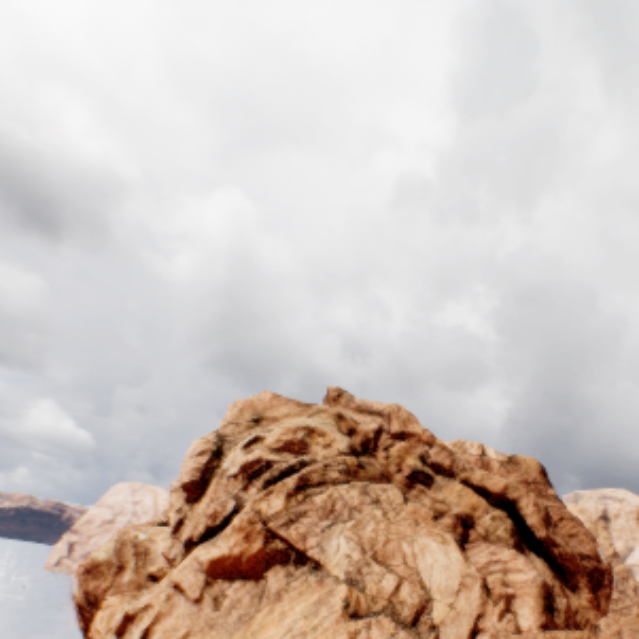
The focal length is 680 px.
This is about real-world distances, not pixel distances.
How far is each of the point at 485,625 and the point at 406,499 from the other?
345 inches

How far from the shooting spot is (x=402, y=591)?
115 feet

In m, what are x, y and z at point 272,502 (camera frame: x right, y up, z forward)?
(-2.63, -10.86, 38.37)

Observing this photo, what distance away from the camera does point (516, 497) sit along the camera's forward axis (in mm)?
44505

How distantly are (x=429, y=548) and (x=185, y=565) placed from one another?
13790 mm

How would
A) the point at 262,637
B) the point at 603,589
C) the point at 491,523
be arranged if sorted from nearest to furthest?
the point at 262,637
the point at 491,523
the point at 603,589

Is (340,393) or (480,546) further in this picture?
(340,393)

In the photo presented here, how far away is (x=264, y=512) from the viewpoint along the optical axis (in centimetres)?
3792

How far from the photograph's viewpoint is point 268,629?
33555mm

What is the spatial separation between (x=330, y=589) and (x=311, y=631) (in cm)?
281

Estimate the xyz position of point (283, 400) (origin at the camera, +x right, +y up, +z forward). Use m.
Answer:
(-2.34, -6.24, 47.89)

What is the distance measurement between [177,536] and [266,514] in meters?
7.53

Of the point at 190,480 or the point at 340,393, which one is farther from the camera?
the point at 340,393

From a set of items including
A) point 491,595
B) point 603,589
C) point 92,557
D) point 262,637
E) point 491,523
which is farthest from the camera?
point 92,557

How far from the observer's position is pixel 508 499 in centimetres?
4442

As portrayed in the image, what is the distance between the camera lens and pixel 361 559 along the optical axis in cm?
3599

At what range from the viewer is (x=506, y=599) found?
37018mm

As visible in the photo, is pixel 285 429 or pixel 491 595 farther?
pixel 285 429

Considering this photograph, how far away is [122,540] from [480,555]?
94.1 feet

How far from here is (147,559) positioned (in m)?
51.0

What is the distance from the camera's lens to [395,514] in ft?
127

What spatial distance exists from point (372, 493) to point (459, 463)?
9037mm

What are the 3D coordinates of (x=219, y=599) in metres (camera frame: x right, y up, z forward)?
(-5.52, -15.77, 36.25)
